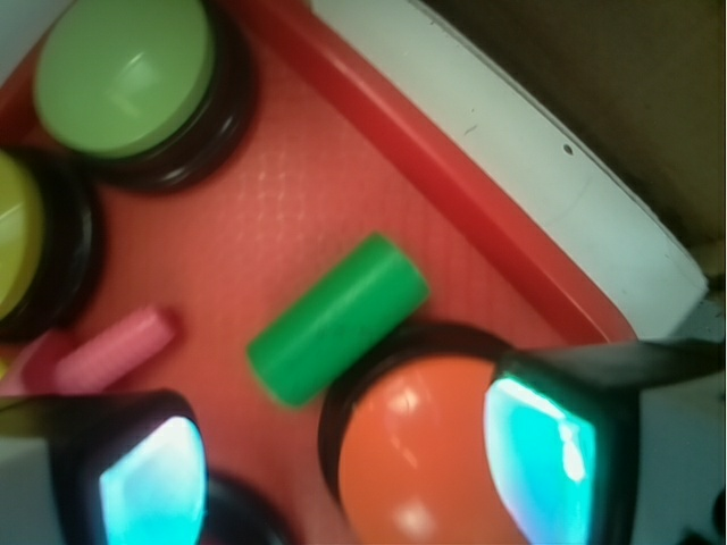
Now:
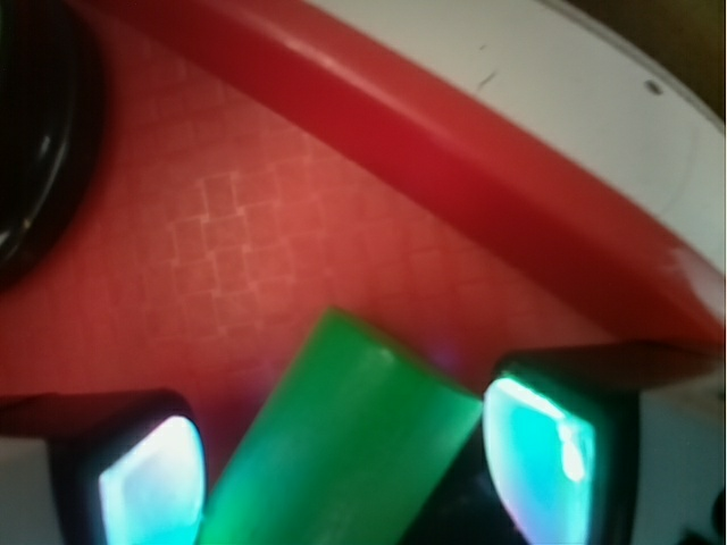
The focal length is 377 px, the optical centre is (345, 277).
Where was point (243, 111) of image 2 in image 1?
[334, 121]
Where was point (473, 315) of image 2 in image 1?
[435, 253]
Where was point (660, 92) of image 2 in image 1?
[572, 152]
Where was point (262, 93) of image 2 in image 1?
[347, 114]
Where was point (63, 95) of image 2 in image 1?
[238, 91]
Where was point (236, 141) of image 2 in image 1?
[327, 137]
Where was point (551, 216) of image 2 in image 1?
[478, 205]
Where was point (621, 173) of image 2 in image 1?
[535, 194]
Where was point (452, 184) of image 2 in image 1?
[436, 182]
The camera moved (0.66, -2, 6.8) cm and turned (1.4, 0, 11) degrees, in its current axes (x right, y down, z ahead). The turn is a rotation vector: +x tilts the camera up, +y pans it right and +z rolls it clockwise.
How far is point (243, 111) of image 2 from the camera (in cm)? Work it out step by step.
In image 1: (334, 121)
Lens distortion: small
Without the rotation = (334, 121) rotated by (-1.4, 0, -11) degrees = (306, 137)
Disparity in x = 306 − 243 = 63 px
Pixels from centre = 306 − 345 = -39 px
Depth = (focal length × move right − pixels from centre × move ahead) ÷ disparity = (377 × 0.66 − (-39) × 6.8) ÷ 63 = (248.82 − (-265.2)) ÷ 63 = 514.02 ÷ 63 = 8.2 cm
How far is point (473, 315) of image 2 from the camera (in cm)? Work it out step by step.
In image 1: (435, 253)
Lens distortion: small
Without the rotation = (435, 253) rotated by (-1.4, 0, -11) degrees = (429, 245)
Disparity in y = 245 − 315 = -70 px
Pixels from centre = 245 − 277 = -32 px
Depth = (focal length × move down − pixels from centre × move ahead) ÷ disparity = (377 × (-2) − (-32) × 6.8) ÷ (-70) = (-754 − (-217.6)) ÷ (-70) = -536.4 ÷ (-70) = 7.7 cm
